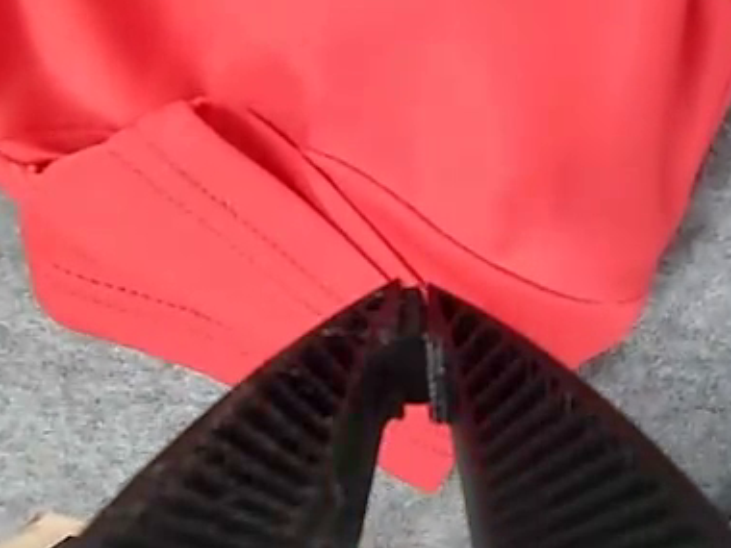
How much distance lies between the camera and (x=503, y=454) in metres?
0.101

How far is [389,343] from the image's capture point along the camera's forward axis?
12.3 centimetres

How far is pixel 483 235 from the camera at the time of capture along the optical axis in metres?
0.177

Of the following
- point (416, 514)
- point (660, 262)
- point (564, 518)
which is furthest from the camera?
point (416, 514)

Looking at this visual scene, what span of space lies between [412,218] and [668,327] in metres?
0.066

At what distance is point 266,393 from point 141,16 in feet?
0.329

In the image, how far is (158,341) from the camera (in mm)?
208

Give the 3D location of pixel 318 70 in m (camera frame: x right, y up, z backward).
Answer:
(-0.010, 0.041, -0.175)

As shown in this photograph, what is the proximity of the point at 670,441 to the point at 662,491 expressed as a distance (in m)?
0.131

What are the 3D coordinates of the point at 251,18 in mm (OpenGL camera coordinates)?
(-23, 51, -175)

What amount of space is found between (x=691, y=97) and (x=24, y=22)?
0.131 meters

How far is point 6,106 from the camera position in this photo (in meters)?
0.182

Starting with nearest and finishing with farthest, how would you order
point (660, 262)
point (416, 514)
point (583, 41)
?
point (583, 41), point (660, 262), point (416, 514)

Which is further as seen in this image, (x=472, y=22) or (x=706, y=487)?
(x=706, y=487)

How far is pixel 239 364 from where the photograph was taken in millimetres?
206

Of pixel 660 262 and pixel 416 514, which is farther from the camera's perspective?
pixel 416 514

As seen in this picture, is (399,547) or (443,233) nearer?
(443,233)

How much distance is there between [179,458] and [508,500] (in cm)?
3.6

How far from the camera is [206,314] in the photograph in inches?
7.84

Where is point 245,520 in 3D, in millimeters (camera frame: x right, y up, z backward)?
(-12, -25, -93)

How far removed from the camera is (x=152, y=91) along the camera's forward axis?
0.183 meters

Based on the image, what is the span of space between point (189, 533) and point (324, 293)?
101 mm

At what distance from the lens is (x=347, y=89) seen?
175mm
